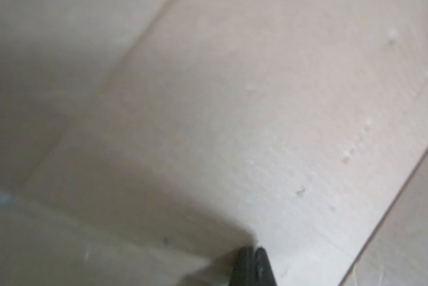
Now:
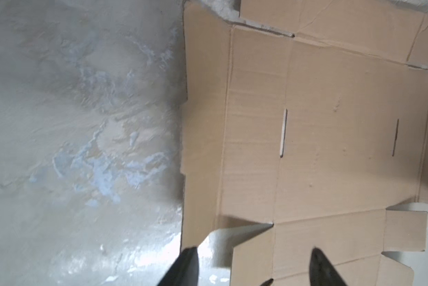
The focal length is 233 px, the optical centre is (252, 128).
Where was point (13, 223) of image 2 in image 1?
out of view
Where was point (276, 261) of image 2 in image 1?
out of view
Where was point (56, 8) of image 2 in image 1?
out of view
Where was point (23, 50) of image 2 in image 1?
out of view
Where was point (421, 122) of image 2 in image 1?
out of view
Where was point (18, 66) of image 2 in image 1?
out of view
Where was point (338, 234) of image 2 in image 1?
out of view
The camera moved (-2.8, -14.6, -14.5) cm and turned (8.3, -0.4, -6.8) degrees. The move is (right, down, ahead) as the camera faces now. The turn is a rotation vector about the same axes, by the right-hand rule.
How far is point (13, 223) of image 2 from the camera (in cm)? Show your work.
In image 1: out of view, so can't triangulate
Depth by eye ≈ 13.7 cm
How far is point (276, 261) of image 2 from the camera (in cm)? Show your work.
In image 1: out of view, so can't triangulate
Depth by eye ≈ 21.6 cm
